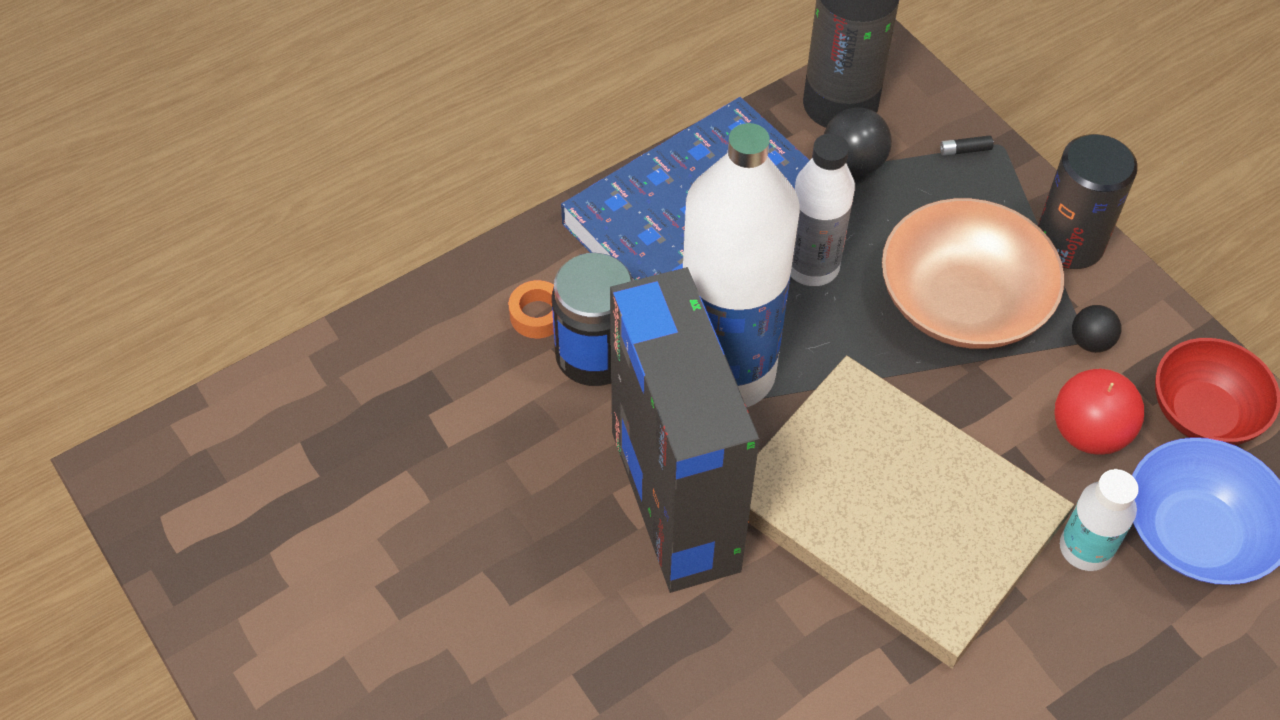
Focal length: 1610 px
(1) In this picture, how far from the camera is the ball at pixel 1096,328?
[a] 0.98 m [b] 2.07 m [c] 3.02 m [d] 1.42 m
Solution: [d] 1.42 m
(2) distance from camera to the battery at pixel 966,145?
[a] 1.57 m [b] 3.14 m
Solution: [a] 1.57 m
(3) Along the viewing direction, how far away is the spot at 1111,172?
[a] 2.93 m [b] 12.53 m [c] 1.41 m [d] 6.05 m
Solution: [c] 1.41 m
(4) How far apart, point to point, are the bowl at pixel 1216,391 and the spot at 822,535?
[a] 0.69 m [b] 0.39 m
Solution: [b] 0.39 m
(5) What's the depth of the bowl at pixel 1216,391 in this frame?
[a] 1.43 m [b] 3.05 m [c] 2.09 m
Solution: [a] 1.43 m
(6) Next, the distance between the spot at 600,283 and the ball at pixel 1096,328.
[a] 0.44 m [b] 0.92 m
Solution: [a] 0.44 m
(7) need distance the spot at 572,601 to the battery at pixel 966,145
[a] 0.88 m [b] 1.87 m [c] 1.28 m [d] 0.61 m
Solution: [d] 0.61 m
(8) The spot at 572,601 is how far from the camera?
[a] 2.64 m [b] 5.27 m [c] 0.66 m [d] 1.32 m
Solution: [d] 1.32 m
